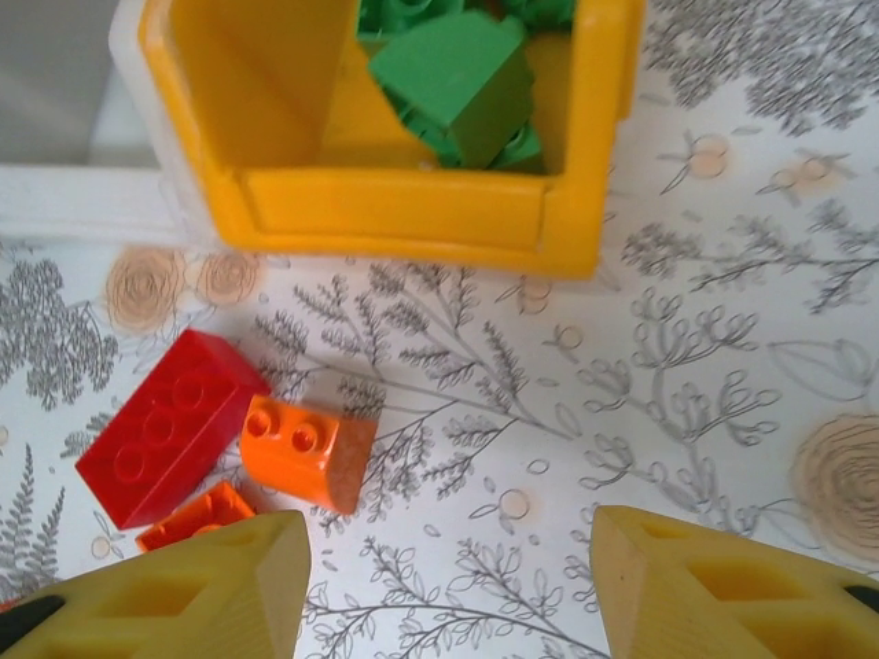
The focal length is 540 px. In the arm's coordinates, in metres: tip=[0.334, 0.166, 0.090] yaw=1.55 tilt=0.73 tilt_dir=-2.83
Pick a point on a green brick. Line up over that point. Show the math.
Green brick: at (456, 78)
Spot straight below the gripper: (518, 501)
Gap right in the image ≈ 0.000 m
Gap up in the image ≈ 0.105 m
Image right, in the arm's axes = (cos(yaw), sin(yaw)) = (cos(1.55), sin(1.55)) = (0.021, 1.000)
Image up, in the arm's axes = (-sin(yaw), cos(yaw)) = (-1.000, 0.021)
Move = gap right × image right + gap up × image up = 0.000 × (0.021, 1.000) + 0.105 × (-1.000, 0.021) = (-0.105, 0.002) m
Goal = tip + move = (0.334, 0.166) + (-0.105, 0.002) = (0.229, 0.168) m
Length of the move = √((-0.105)² + 0.002²) = 0.105 m
Lined up already (within 0.02 m)? 0.105 ≥ 0.02, so no
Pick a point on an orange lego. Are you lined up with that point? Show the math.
Orange lego: at (306, 453)
Spot straight below the gripper: (518, 501)
Gap right in the image ≈ -0.056 m
Gap up in the image ≈ 0.016 m
Image right, in the arm's axes = (cos(yaw), sin(yaw)) = (cos(1.55), sin(1.55)) = (0.021, 1.000)
Image up, in the arm's axes = (-sin(yaw), cos(yaw)) = (-1.000, 0.021)
Move = gap right × image right + gap up × image up = -0.056 × (0.021, 1.000) + 0.016 × (-1.000, 0.021) = (-0.017, -0.056) m
Goal = tip + move = (0.334, 0.166) + (-0.017, -0.056) = (0.317, 0.110) m
Length of the move = √((-0.017)² + (-0.056)²) = 0.059 m
Lined up (within 0.02 m)? 0.059 ≥ 0.02, so no
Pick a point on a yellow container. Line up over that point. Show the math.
Yellow container: at (221, 51)
Spot straight below the gripper: (518, 501)
Gap right in the image ≈ -0.068 m
Gap up in the image ≈ 0.128 m
Image right, in the arm's axes = (cos(yaw), sin(yaw)) = (cos(1.55), sin(1.55)) = (0.021, 1.000)
Image up, in the arm's axes = (-sin(yaw), cos(yaw)) = (-1.000, 0.021)
Move = gap right × image right + gap up × image up = -0.068 × (0.021, 1.000) + 0.128 × (-1.000, 0.021) = (-0.129, -0.065) m
Goal = tip + move = (0.334, 0.166) + (-0.129, -0.065) = (0.205, 0.101) m
Length of the move = √((-0.129)² + (-0.065)²) = 0.144 m
Lined up already (within 0.02 m)? 0.144 ≥ 0.02, so no
